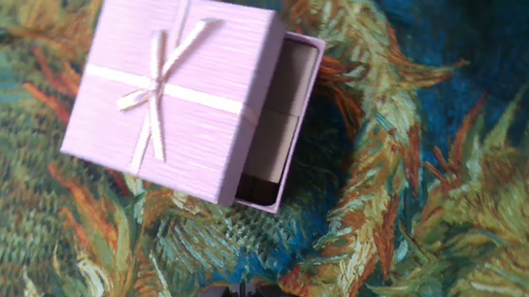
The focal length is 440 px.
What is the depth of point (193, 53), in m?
0.343
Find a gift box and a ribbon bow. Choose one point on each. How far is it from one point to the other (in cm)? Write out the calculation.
Gift box: at (168, 115), depth: about 34.6 cm
Ribbon bow: at (147, 95), depth: about 35.2 cm
Offset across the image: about 2.5 cm
Depth offset = 35.2 - 34.6 = 0.6 cm
Total distance = sqrt(offset across the image^2 + depth offset^2) = sqrt(2.5^2 + 0.6^2) = 2.6 cm
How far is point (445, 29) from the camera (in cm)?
42.3
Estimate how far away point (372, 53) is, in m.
0.425
